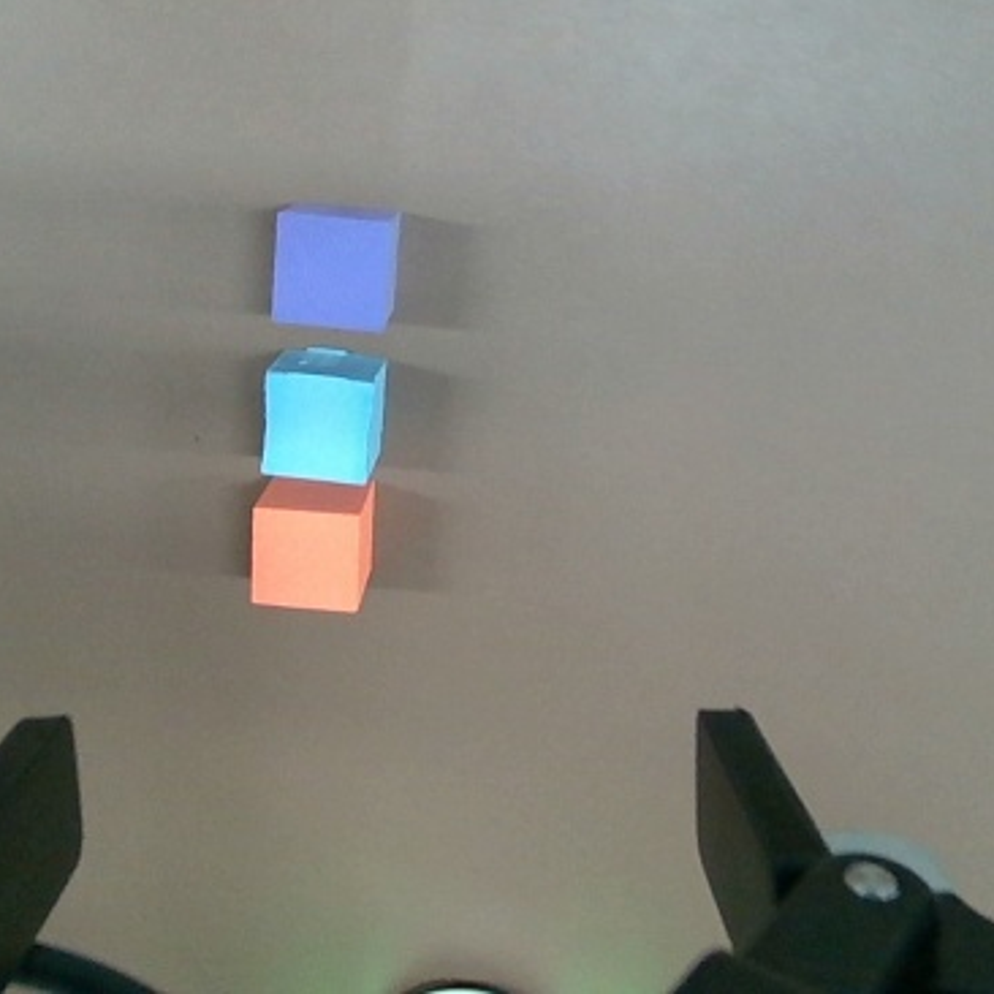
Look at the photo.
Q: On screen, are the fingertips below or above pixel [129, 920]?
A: above
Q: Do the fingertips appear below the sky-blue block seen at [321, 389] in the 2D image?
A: yes
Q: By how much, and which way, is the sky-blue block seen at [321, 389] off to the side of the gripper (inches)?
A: left: 2.3 in
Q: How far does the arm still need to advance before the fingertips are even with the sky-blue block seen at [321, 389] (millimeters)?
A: ~415 mm
